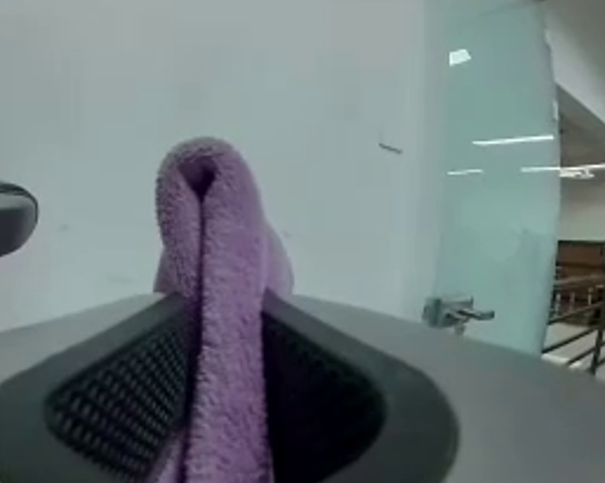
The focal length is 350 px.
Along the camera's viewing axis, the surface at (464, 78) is 112.9 cm out.
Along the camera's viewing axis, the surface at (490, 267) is 125.6 cm out.
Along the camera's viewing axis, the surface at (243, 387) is 10.1 cm out.
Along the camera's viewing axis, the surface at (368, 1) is 88.9 cm out.
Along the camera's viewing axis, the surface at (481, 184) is 119.9 cm out.
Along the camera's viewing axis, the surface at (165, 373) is 9.3 cm out.
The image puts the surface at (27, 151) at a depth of 52.1 cm.
